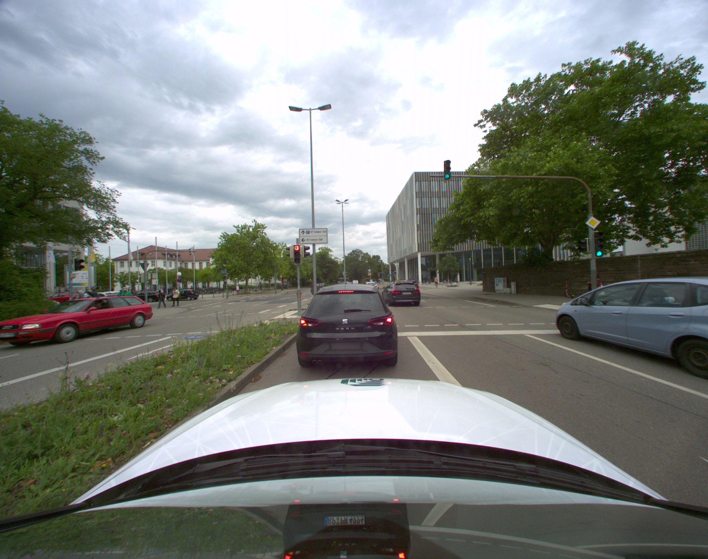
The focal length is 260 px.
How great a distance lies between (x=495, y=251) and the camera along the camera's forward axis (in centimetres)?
6250

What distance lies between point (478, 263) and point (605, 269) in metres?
53.8

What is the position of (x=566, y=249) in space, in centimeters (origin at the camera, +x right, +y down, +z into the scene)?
(1495, -205, 1906)

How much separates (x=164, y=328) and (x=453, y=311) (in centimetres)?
1253

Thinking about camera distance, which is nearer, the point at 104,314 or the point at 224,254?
the point at 104,314

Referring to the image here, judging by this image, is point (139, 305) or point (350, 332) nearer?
point (350, 332)

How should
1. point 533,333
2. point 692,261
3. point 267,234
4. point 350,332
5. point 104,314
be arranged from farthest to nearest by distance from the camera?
1. point 267,234
2. point 692,261
3. point 104,314
4. point 533,333
5. point 350,332

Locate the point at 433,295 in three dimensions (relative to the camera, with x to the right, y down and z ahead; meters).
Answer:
(7.53, 1.74, 26.81)

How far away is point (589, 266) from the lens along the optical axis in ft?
50.5

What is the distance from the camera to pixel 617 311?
520cm

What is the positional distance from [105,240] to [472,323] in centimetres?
3196

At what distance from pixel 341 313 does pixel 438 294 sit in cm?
2439

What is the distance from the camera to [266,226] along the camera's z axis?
46.9m

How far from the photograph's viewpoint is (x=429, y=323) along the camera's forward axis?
894 centimetres

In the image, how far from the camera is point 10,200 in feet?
62.0

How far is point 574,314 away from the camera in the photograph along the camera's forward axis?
6.22 metres

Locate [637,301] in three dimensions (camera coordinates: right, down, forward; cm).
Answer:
(594, 50, 565)

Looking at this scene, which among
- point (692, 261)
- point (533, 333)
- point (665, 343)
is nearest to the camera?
point (665, 343)

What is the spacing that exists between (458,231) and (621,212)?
10525 mm

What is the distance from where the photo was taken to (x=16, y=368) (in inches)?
225

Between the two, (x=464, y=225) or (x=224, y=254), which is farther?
(x=224, y=254)

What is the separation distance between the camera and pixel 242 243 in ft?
141

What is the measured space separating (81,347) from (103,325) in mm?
2482
